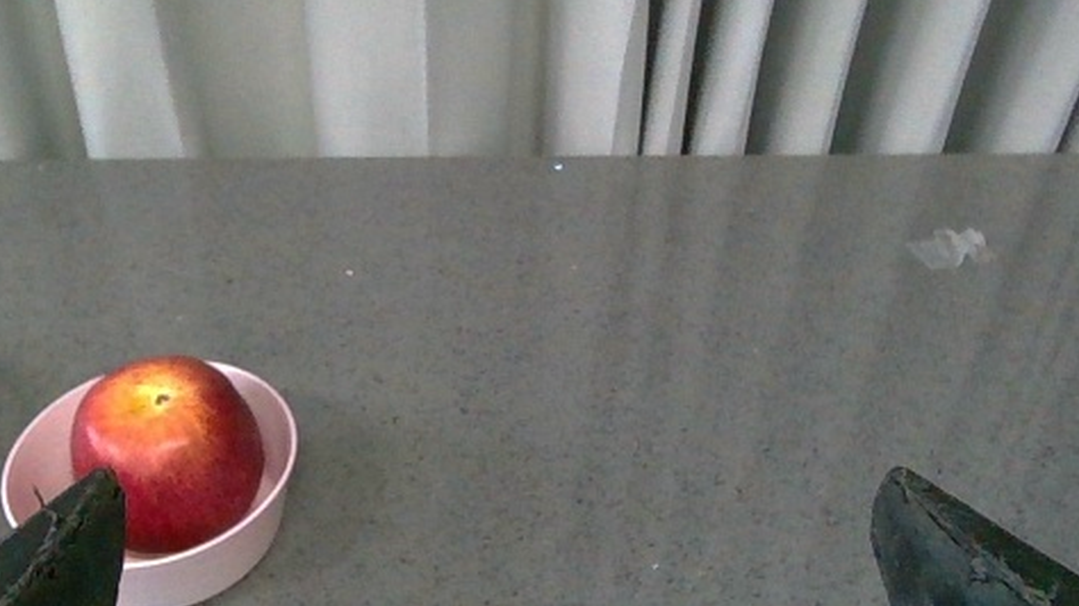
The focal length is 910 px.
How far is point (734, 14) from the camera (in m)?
0.64
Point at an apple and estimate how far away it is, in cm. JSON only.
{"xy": [162, 422], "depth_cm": 35.0}
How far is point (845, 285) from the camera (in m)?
0.56
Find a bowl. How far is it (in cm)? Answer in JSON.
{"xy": [158, 582], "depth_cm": 34.6}
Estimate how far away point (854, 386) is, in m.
0.48
